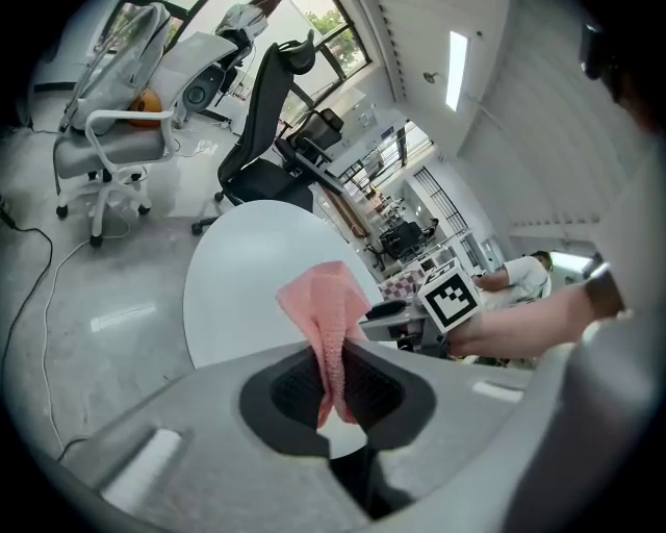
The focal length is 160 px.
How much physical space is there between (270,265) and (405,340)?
0.236m

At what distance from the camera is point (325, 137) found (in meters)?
1.622

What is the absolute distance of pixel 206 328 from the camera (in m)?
0.112

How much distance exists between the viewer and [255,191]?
635 millimetres

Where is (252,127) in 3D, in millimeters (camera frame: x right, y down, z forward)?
(-297, -508, 442)

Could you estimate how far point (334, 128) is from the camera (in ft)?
5.197

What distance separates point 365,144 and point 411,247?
8.324ft

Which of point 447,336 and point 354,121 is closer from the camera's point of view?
point 447,336

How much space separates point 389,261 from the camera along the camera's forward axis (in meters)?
2.985

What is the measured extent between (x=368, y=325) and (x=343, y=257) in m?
0.206

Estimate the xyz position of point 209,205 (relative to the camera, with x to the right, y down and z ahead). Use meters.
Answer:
(-0.846, -0.400, 0.897)

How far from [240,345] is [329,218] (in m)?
2.385

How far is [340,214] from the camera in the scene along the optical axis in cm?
285.1

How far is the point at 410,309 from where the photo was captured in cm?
22.5

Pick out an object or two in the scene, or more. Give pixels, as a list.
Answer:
- cloth (327, 307)

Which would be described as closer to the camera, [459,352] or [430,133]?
[459,352]

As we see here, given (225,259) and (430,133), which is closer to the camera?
(225,259)

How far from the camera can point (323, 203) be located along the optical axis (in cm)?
251.8
